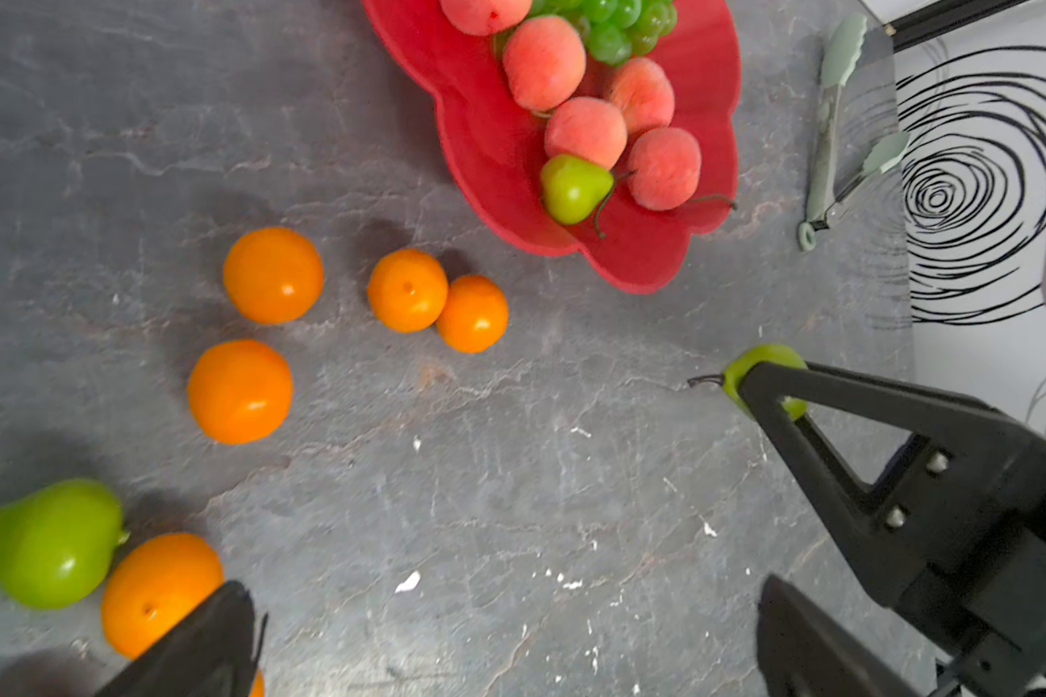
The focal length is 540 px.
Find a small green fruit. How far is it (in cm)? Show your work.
Position in the image: (42, 544)
Edges: (29, 496), (75, 602)
Size in the image = √((75 - 29)² + (602 - 496)²) = 116 px
Physical size ≈ 3.0 cm
Distance from the camera = focal length · physical size / size in the image = 540 · 3.0 / 116 = 14.0 cm
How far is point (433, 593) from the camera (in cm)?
23.8
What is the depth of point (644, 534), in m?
0.32
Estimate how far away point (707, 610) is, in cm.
35.2
